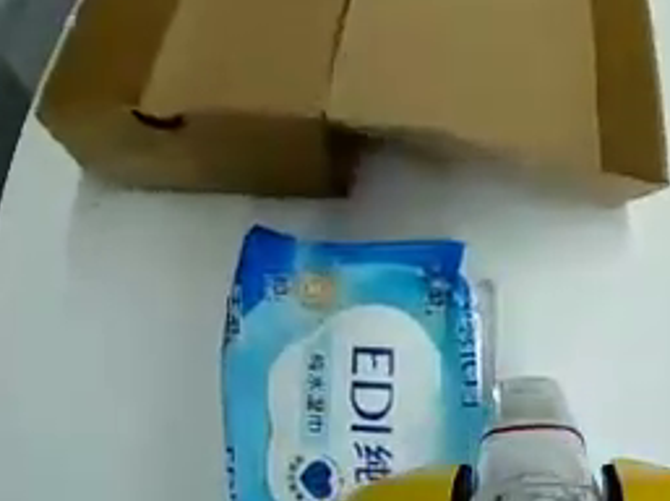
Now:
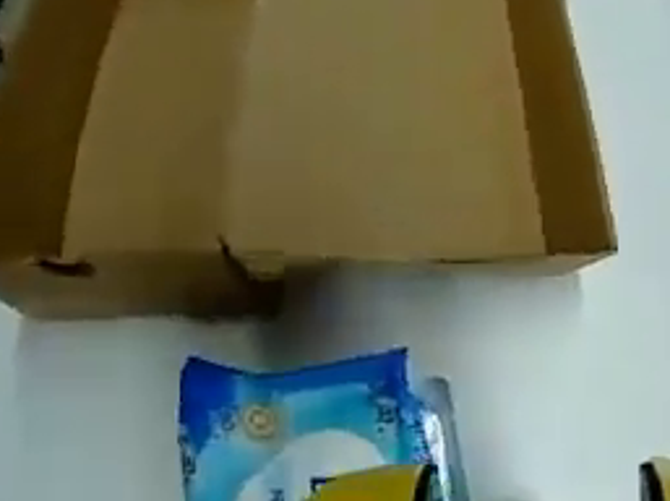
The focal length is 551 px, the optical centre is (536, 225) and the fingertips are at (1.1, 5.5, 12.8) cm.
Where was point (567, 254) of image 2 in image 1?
[623, 177]
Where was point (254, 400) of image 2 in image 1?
[312, 268]
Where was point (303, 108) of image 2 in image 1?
[409, 13]
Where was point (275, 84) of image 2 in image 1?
out of view
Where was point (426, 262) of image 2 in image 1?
[504, 154]
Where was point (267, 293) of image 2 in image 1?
[343, 175]
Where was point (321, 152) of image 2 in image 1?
[421, 52]
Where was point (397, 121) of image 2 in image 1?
[487, 41]
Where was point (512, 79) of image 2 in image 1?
[587, 28]
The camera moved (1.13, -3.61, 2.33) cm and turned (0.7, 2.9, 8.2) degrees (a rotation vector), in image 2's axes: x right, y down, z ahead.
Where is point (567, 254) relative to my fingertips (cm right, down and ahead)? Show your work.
Same point in image 1: (623, 177)
Lens distortion: small
Corrected for the turn = (623, 177) rotated by (-0.7, -2.9, -8.2) degrees = (587, 174)
Parallax in y = 174 - 254 = -80 px
Pixels from centre = 174 - 225 = -51 px
Depth = (focal length * move down - pixels from centre * move ahead) / parallax = (551 * (-3.61) - (-51) * 2.33) / (-80) = (-1989.11 - (-118.83)) / (-80) = -1870.28 / (-80) = 23.4 cm
Right of the camera = (x - centre x) * depth / focal length = (567 - 536) * 23.4 / 551 = 1.3 cm
Down from the camera = (y - centre y) * depth / focal length = (254 - 225) * 23.4 / 551 = 1.2 cm
Offset = (right, down, depth) - fingertips = (1.3, 1.2, 23.4) - (1.1, 5.5, 12.8) = (0.2, -4.3, 10.6) cm
Between the fingers? no
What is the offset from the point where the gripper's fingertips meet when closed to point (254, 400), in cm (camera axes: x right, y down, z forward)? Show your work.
Same point in image 1: (312, 268)
Lens distortion: too large to triangulate
Depth by eye ~ 19.4 cm
Right of the camera ~ -11.5 cm
Down from the camera ~ 7.1 cm
Offset = (right, down, depth) - fingertips = (-11.5, 7.1, 19.4) - (1.1, 5.5, 12.8) = (-12.6, 1.6, 6.6) cm
Between the fingers? no
